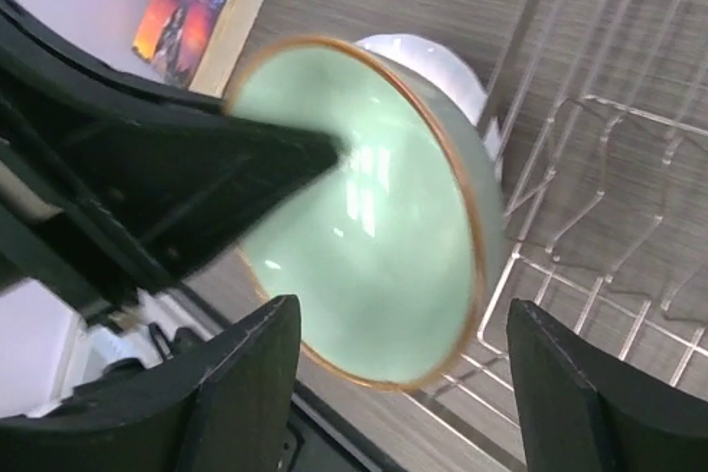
Input: Taking the pale green bowl at 388,248 as the fixed target, in which direction, right or left, must the dish rack at 687,185 travel within the frame? Format: JSON
Output: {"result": "left"}
Input: To end up at the dish rack at 687,185, does the pale green bowl at 388,248 have to move farther from the camera or closer to it? Format: JSON
Output: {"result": "farther"}
